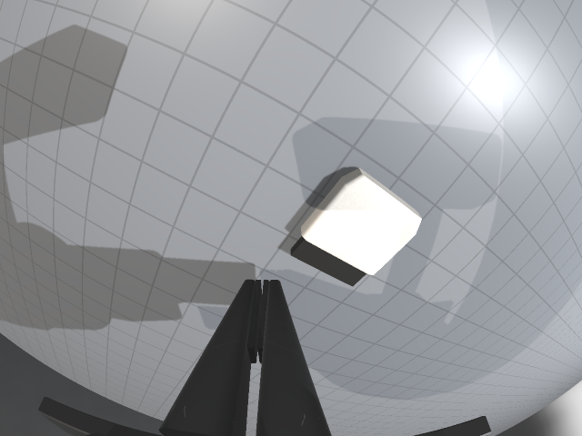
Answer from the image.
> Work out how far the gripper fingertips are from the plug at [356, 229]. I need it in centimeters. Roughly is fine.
4 cm
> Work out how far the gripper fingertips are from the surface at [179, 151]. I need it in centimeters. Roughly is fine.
6 cm
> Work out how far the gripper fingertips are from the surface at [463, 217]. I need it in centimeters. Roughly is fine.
9 cm
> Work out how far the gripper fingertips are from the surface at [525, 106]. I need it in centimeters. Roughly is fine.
13 cm
